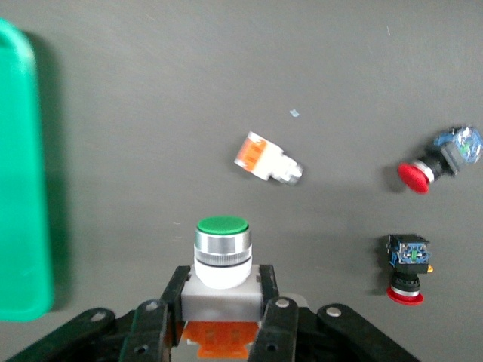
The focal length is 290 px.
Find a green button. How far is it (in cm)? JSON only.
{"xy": [215, 225], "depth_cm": 14.0}
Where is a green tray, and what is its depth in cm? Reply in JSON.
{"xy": [26, 265], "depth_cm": 35.5}
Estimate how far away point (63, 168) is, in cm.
33.0
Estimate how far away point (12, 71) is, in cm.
30.5
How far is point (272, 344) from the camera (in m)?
0.09
